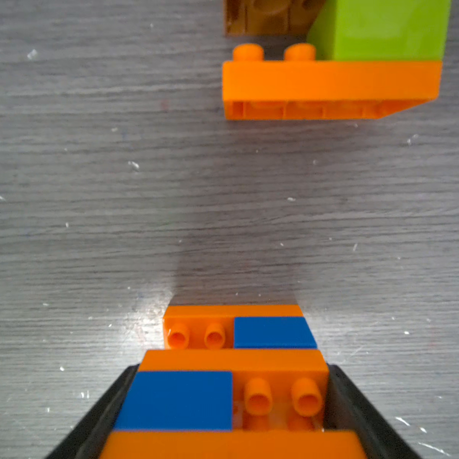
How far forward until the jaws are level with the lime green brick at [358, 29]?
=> approximately 0.024 m
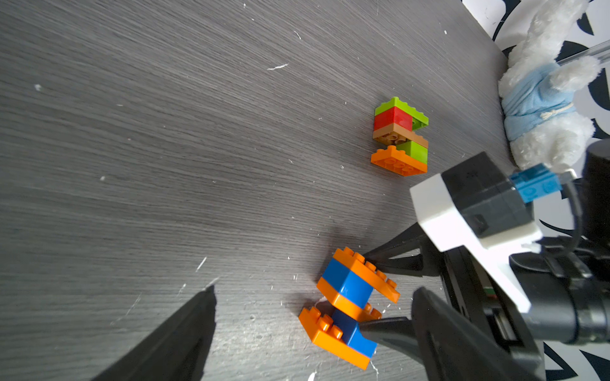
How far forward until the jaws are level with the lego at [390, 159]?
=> approximately 0.164 m
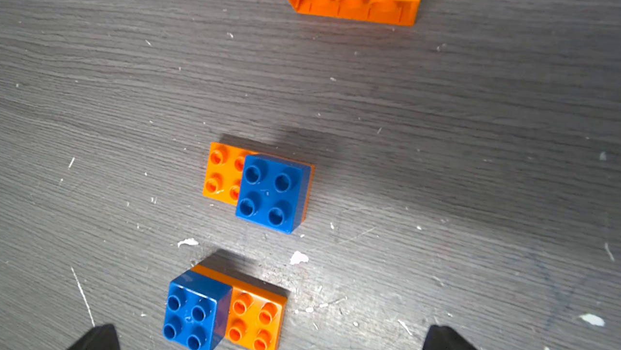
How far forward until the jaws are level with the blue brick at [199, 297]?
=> approximately 0.066 m
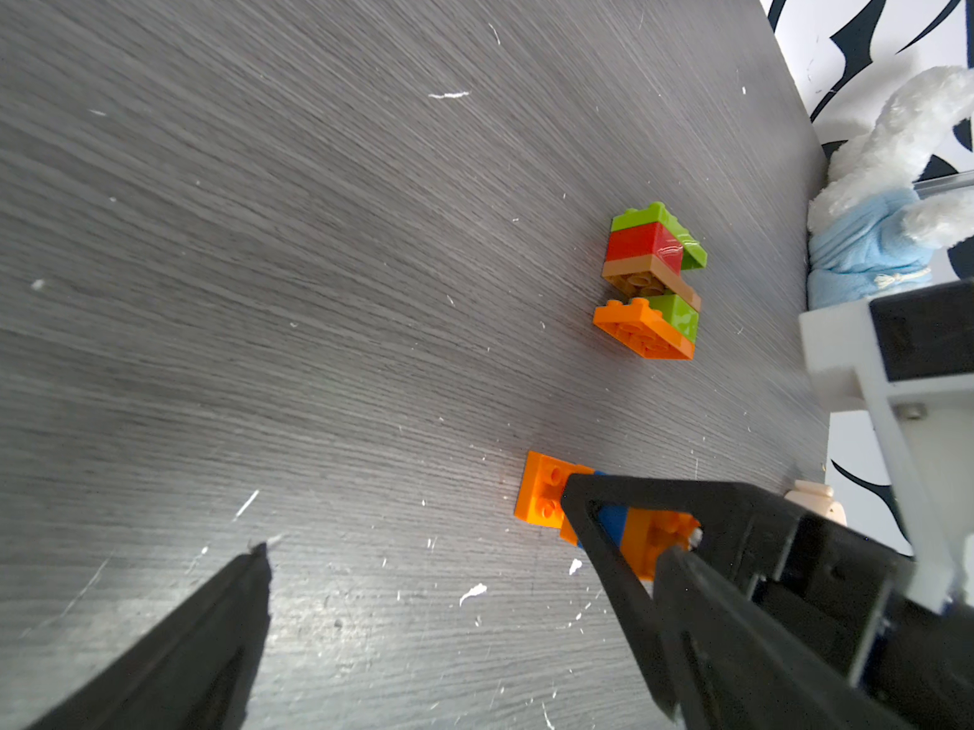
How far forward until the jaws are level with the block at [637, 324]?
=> approximately 0.152 m
